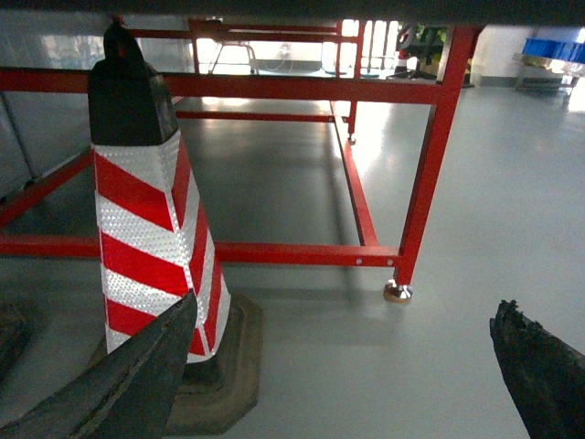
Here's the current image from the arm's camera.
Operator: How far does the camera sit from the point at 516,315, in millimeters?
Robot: 96mm
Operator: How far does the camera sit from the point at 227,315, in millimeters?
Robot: 784mm
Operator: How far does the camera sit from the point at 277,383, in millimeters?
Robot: 768mm
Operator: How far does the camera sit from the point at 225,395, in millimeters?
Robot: 713mm
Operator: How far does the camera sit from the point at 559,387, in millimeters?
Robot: 75mm
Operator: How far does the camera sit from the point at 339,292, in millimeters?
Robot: 1019mm
